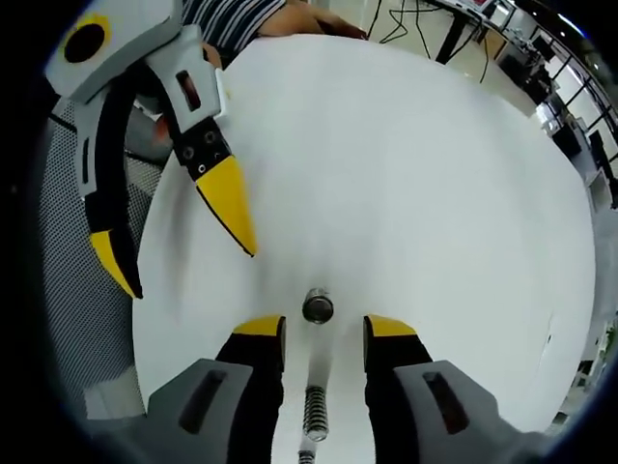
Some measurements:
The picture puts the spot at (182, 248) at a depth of 15.5 centimetres.
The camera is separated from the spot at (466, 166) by 18.0 centimetres.
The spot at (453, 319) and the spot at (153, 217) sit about 30.8 centimetres from each other.
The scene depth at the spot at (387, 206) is 16.6 centimetres.
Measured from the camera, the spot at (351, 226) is 16.1 centimetres away.
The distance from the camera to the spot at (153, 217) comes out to 16.2 centimetres.
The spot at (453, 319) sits 14.0 centimetres from the camera.
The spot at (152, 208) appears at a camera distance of 16.5 centimetres.
